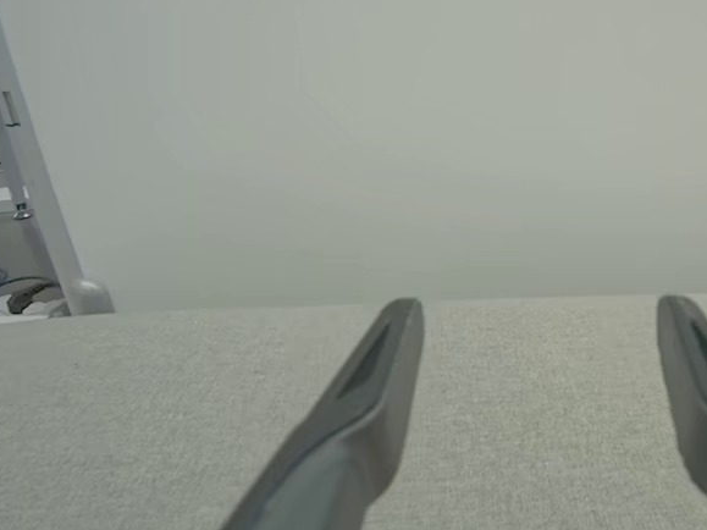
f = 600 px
[request] From this vantage point, how far off is the surface at [465, 18] (centimetres)?
[reply] 54.6 cm
[request] what is distance of the surface at [331, 313] to the camera
[centimetres]
[reply] 44.7 cm
[request] how far away is the surface at [414, 142] from the surface at [214, 40]
[centimetres]
[reply] 20.4 cm
[request] If I'm looking through this camera, how far away is the surface at [379, 83] (centimetres)?
[reply] 59.3 cm
[request] How far back from the lens is the surface at [414, 142] (centimetres)?
[reply] 61.4 cm
